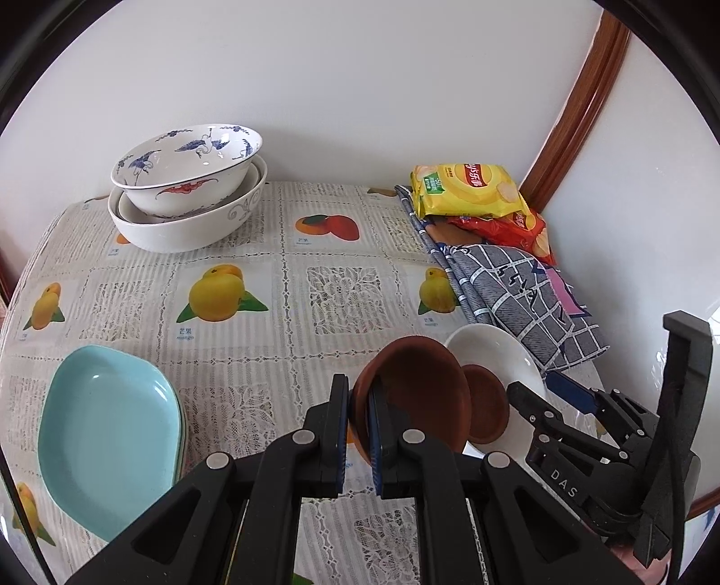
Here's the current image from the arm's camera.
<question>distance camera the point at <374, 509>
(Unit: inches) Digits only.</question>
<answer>6.9</answer>
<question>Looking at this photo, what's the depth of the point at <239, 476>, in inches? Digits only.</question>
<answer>2.5</answer>
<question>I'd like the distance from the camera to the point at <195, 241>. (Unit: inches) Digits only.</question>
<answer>9.3</answer>
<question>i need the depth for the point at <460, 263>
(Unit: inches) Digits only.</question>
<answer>12.1</answer>
